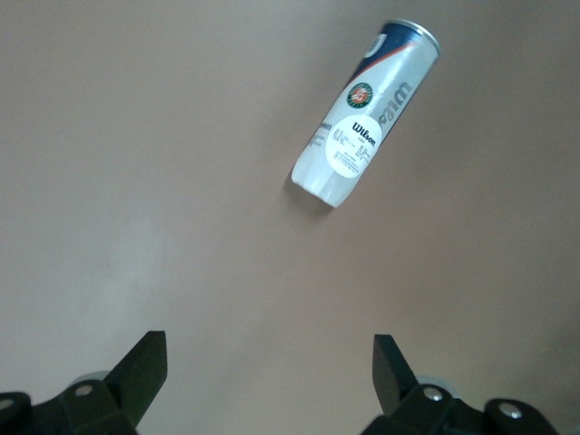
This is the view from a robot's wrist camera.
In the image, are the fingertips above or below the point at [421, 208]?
below
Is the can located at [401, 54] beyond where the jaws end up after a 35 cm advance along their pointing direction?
no
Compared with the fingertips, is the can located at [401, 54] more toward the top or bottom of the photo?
top
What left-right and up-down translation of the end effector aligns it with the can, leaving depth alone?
right 12.8 cm; up 22.4 cm
